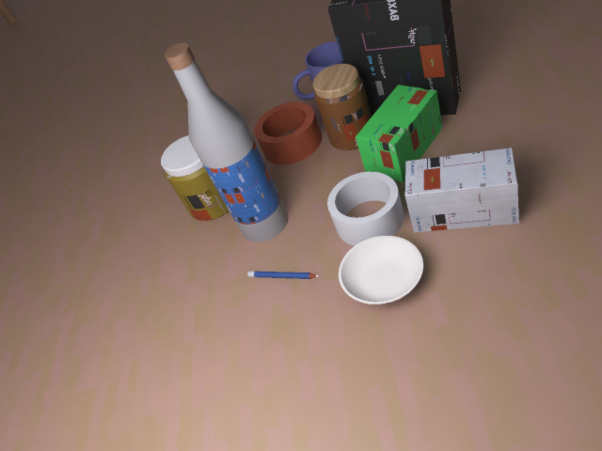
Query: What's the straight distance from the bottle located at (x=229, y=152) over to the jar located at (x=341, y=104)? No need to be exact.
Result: around 9 inches
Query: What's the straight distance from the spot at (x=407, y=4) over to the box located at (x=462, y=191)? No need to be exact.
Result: around 11 inches
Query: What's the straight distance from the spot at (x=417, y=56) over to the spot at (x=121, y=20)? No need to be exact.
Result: around 41 inches
